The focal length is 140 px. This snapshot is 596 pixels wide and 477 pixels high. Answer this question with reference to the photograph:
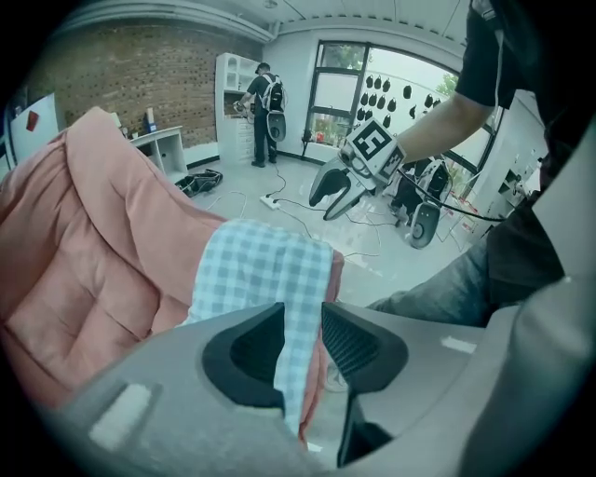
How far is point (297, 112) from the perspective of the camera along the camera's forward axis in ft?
7.634

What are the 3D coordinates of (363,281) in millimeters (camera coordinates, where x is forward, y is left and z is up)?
(820, -411, -301)

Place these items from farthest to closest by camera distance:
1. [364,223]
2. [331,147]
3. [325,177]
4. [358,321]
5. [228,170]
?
1. [331,147]
2. [228,170]
3. [364,223]
4. [325,177]
5. [358,321]

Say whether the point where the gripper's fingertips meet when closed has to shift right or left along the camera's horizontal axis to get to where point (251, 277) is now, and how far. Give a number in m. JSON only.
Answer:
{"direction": "left", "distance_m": 0.063}

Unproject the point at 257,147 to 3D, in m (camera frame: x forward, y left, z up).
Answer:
(2.102, 0.707, 1.480)

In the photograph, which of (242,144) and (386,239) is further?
(242,144)

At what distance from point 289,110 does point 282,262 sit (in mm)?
3421

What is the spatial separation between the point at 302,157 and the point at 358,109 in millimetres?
1474

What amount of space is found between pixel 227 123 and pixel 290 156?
1418 mm

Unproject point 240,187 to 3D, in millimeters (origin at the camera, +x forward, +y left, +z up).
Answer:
(1517, 681, 548)

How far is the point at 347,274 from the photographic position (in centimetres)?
85.3

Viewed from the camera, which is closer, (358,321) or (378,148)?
(358,321)

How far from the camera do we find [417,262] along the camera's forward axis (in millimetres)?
980

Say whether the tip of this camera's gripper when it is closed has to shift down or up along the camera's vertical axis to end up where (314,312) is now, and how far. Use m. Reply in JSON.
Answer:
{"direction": "down", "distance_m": 0.038}

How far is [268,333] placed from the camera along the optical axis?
0.083m

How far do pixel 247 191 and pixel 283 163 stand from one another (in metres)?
1.273

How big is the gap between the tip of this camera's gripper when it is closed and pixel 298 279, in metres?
0.049

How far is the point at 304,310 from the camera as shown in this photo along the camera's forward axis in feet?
0.496

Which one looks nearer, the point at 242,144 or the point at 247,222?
the point at 247,222

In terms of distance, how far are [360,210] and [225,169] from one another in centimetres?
206.0

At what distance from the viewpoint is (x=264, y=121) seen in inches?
73.86

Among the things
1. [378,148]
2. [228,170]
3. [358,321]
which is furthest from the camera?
[228,170]

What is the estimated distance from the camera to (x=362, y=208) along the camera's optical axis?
1.520 meters

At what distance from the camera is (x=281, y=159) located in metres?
2.582

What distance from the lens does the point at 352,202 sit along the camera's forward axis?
0.799 feet

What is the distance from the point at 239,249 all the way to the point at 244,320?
0.340ft

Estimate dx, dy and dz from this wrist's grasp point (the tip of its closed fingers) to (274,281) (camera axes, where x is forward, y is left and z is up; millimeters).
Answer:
(45, 37, -1)
